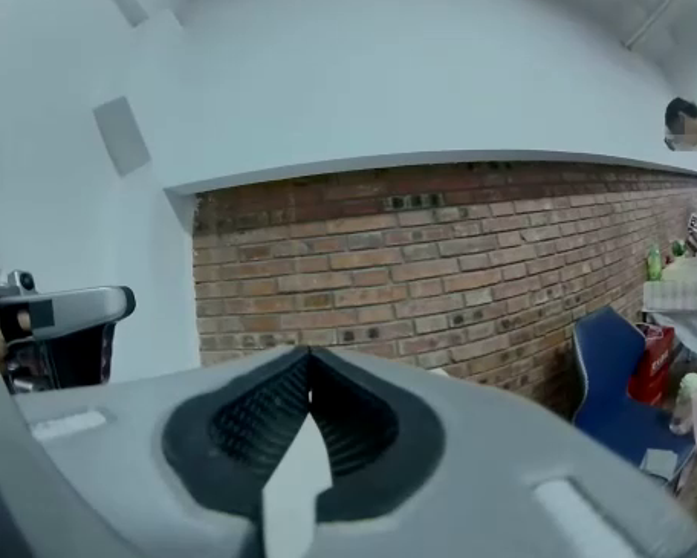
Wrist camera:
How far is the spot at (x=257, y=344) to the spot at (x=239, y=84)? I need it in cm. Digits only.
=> 90.0
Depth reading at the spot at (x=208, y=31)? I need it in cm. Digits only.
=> 52.4
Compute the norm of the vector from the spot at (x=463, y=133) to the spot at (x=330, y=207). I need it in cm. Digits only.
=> 50.7
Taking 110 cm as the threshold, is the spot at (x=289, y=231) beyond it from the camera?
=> No
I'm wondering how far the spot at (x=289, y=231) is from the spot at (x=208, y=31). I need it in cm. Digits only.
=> 100.1
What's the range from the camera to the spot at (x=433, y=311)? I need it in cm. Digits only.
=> 77.8
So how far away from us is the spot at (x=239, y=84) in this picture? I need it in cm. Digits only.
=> 55.3
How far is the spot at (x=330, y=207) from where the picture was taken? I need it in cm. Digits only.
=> 74.8
